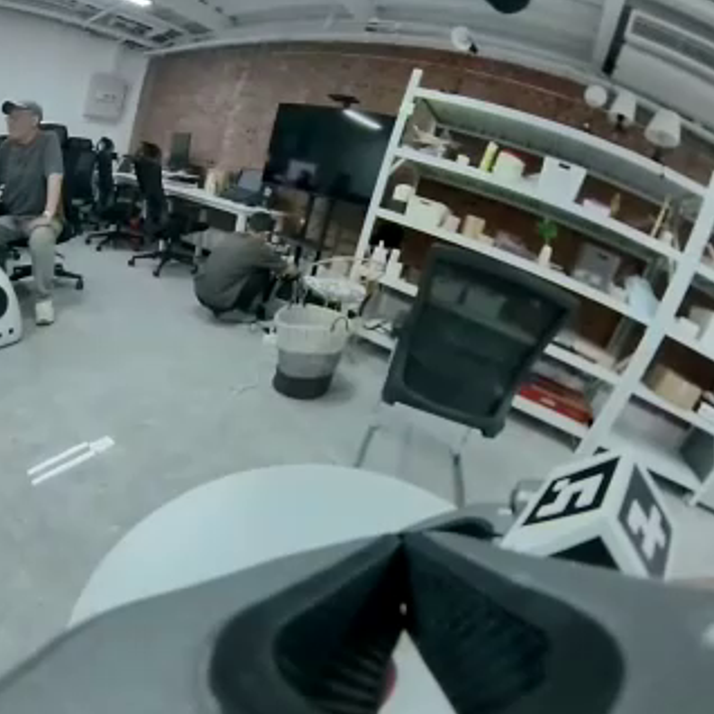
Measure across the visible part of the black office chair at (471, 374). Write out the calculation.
True span ≈ 43.8 cm
Edges: (400, 333), (511, 397)
Span in the image = √((511 - 400)² + (397 - 333)²) = 128 px
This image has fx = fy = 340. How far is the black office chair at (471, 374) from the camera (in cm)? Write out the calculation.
Depth = focal length · true span / span in the image = 340 · 43.8 / 128 = 116.3 cm
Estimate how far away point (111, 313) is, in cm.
173.5
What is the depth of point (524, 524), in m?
0.163
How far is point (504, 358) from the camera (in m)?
1.064
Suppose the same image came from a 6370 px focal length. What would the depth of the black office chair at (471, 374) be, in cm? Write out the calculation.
Depth = focal length · true span / span in the image = 6370 · 43.8 / 128 = 2179.7 cm
